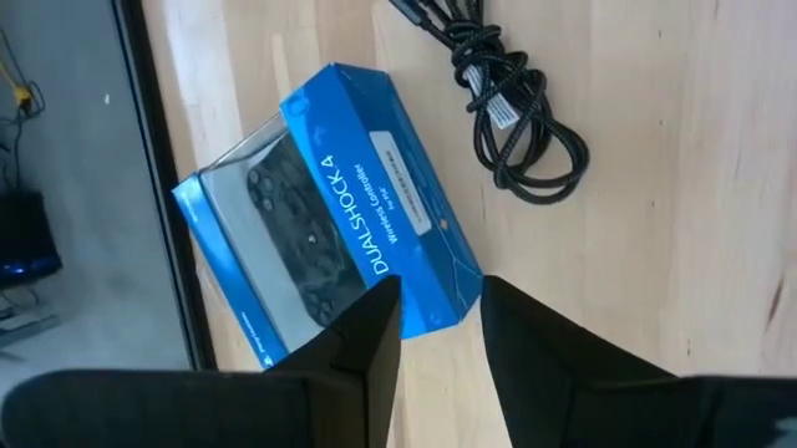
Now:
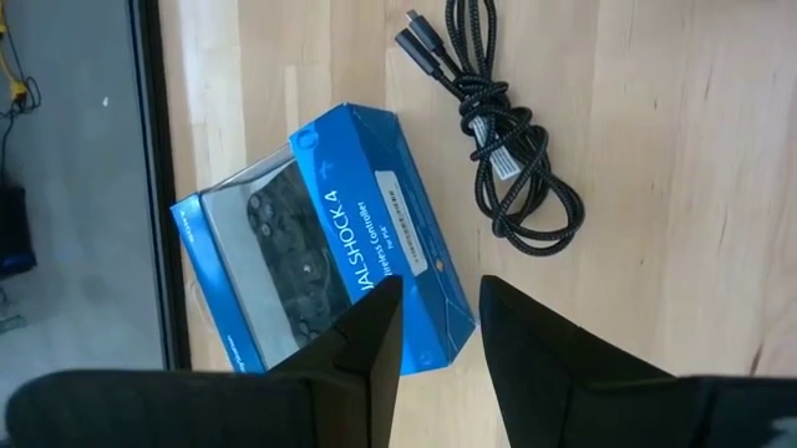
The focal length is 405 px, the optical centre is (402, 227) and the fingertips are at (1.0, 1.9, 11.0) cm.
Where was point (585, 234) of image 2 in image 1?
[591, 177]
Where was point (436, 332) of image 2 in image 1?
[444, 291]
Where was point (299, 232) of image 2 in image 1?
[300, 202]
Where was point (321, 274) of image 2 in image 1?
[327, 244]
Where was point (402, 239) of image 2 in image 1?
[403, 199]
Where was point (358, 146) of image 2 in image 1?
[350, 107]
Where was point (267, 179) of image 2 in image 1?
[264, 153]
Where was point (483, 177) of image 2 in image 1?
[482, 128]
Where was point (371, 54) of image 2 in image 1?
[357, 11]
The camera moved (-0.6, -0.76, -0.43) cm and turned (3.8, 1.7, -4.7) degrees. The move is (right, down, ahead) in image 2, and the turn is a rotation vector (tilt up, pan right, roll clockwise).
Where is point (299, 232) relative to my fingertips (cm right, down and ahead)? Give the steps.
Same point in image 1: (300, 202)
Lens distortion: small
With the camera's turn undone = (300, 202) rotated by (-3.8, -1.7, 4.7) degrees = (289, 220)
Disparity in y = 220 − 232 = -12 px
Pixels from centre = 220 − 227 = -7 px
Depth = (focal length × move down − pixels from centre × move ahead) ÷ disparity = (405 × (-0.76) − (-7) × (-0.43)) ÷ (-12) = (-307.8 − 3.01) ÷ (-12) = -310.81 ÷ (-12) = 25.9 cm
Right of the camera = (x − centre x) × depth ÷ focal length = (299 − 402) × 25.9 ÷ 405 = -6.6 cm
Down from the camera = (y − centre y) × depth ÷ focal length = (232 − 227) × 25.9 ÷ 405 = 0.3 cm
From the fingertips = (right, down, depth) − fingertips = (-6.6, 0.3, 25.9) − (1.0, 1.9, 11.0) = (-7.6, -1.6, 14.9) cm
Is that point where the fingertips would close? no
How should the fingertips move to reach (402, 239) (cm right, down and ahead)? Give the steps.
Same point in image 1: (403, 199)
Lens distortion: small
With the camera's turn undone = (403, 199) rotated by (-3.8, -1.7, 4.7) degrees = (392, 226)
Disparity in y = 226 − 239 = -13 px
Pixels from centre = 226 − 227 = -1 px
Depth = (focal length × move down − pixels from centre × move ahead) ÷ disparity = (405 × (-0.76) − (-1) × (-0.43)) ÷ (-13) = (-307.8 − 0.43) ÷ (-13) = -308.23 ÷ (-13) = 23.7 cm
Right of the camera = (x − centre x) × depth ÷ focal length = (402 − 402) × 23.7 ÷ 405 = 0.0 cm
Down from the camera = (y − centre y) × depth ÷ focal length = (239 − 227) × 23.7 ÷ 405 = 0.7 cm
From the fingertips = (right, down, depth) − fingertips = (0.0, 0.7, 23.7) − (1.0, 1.9, 11.0) = (-1.0, -1.2, 12.7) cm
Is that point where the fingertips would close? no
